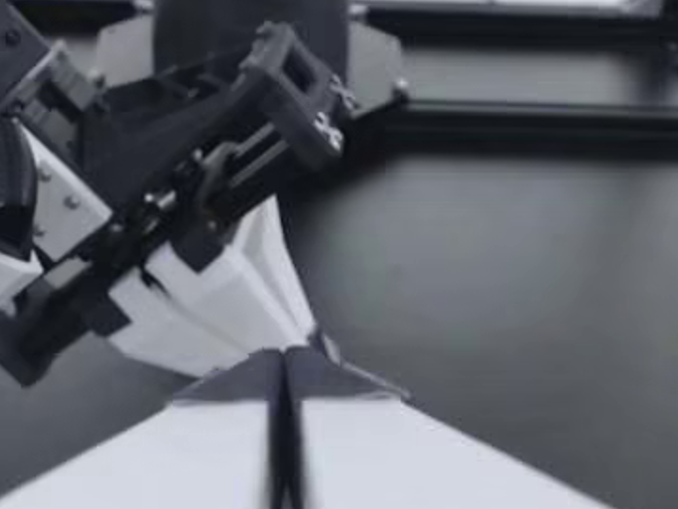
Work out whether pixel (426, 358) or pixel (568, 118) is the more distant one.

Pixel (568, 118)

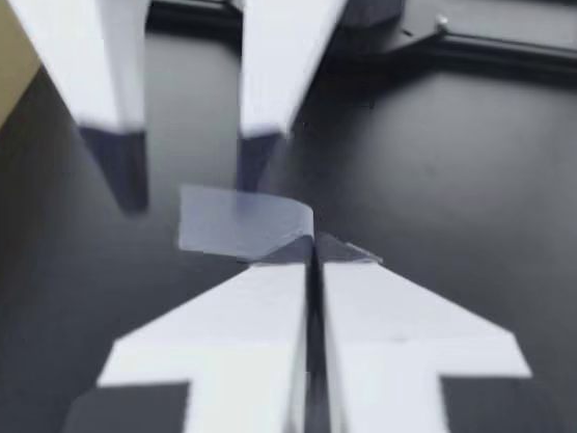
Work out whether pixel (128, 275) or pixel (384, 157) is the more distant one.

Pixel (384, 157)

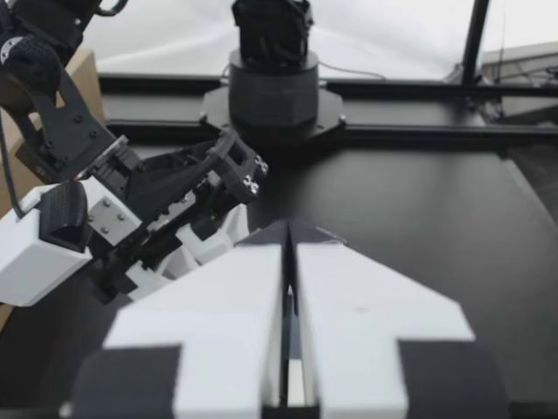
Work out whether pixel (497, 168) or pixel (458, 294) is the more distant one.

Pixel (497, 168)

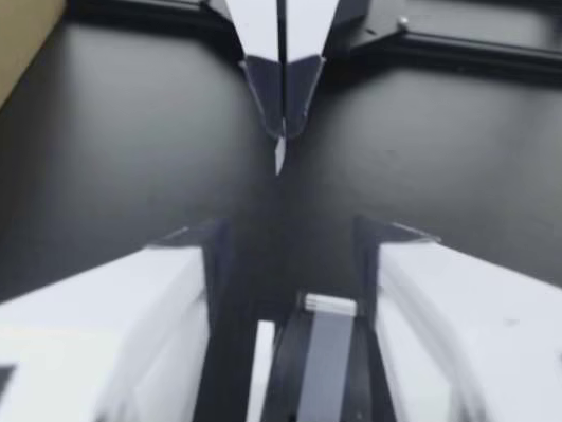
Work out whether pixel (359, 85) or pixel (46, 223) is the more distant one.

Pixel (359, 85)

